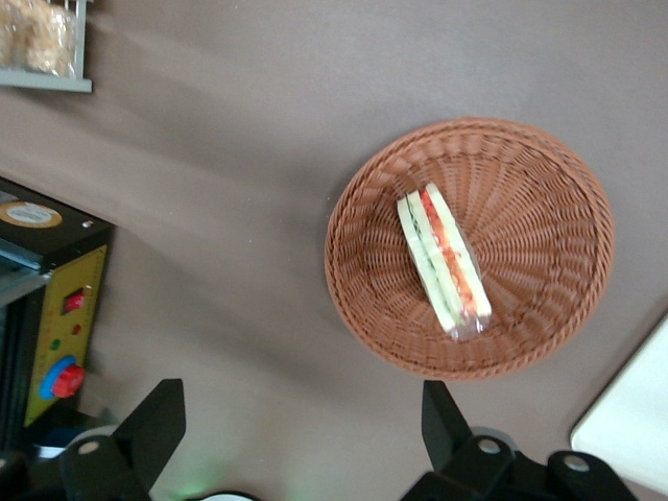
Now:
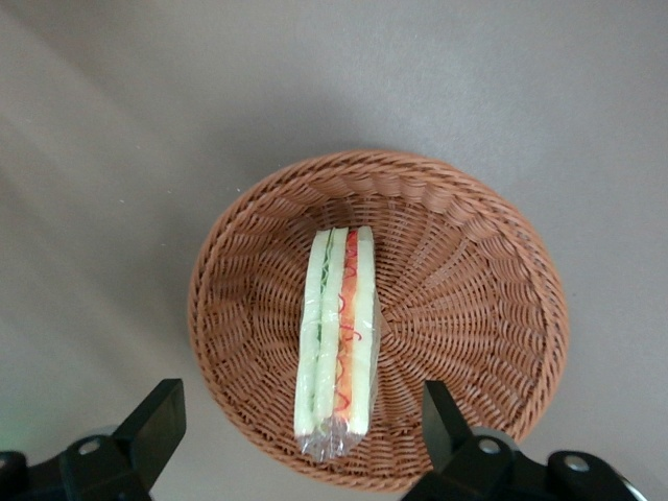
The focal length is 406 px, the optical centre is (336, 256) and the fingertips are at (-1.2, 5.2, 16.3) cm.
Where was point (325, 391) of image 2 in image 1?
[453, 295]
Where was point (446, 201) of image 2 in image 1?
[478, 143]
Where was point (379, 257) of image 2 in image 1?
[447, 201]
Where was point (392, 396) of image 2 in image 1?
[496, 301]
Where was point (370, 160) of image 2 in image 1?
[417, 137]
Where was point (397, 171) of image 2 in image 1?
[438, 136]
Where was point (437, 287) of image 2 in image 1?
[497, 204]
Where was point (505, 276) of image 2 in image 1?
[542, 175]
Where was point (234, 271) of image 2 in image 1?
[350, 254]
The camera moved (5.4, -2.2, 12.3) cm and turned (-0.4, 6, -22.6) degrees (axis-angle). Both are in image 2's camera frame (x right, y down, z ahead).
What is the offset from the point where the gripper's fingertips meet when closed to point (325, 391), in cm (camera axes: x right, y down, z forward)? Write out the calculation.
In image 1: (453, 295)
Lens distortion: small
Without the rotation = (453, 295) rotated by (0.4, -6, 22.6) degrees = (386, 324)
Parallax in y = 324 − 391 = -67 px
Pixels from centre = 324 − 256 = 68 px
Depth = (focal length × move down − pixels from centre × move ahead) / parallax = (406 × (-2.2) − 68 × 12.3) / (-67) = (-893.2 − 836.4) / (-67) = -1729.6 / (-67) = 25.8 cm
Right of the camera = (x − centre x) × depth / focal length = (325 − 336) × 25.8 / 406 = -0.7 cm
Down from the camera = (y − centre y) × depth / focal length = (391 − 256) × 25.8 / 406 = 8.6 cm
From the fingertips = (right, down, depth) − fingertips = (-0.7, 8.6, 25.8) − (-1.2, 5.2, 16.3) = (0.5, 3.4, 9.5) cm
Is that point where the fingertips would close? no
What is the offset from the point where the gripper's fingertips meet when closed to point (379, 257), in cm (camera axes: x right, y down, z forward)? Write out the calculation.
In image 1: (447, 201)
Lens distortion: small
Without the rotation = (447, 201) rotated by (0.4, -6, 22.6) degrees = (416, 237)
Parallax in x = 416 − 379 = 37 px
Pixels from centre = 416 − 336 = 80 px
Depth = (focal length × move right − pixels from centre × move ahead) / parallax = (406 × 5.4 − 80 × 12.3) / 37 = (2192.4 − 984) / 37 = 1208.4 / 37 = 32.7 cm
Right of the camera = (x − centre x) × depth / focal length = (379 − 336) × 32.7 / 406 = 3.5 cm
Down from the camera = (y − centre y) × depth / focal length = (257 − 256) × 32.7 / 406 = 0.1 cm
From the fingertips = (right, down, depth) − fingertips = (3.5, 0.1, 32.7) − (-1.2, 5.2, 16.3) = (4.7, -5.1, 16.4) cm
Is that point where the fingertips would close? no
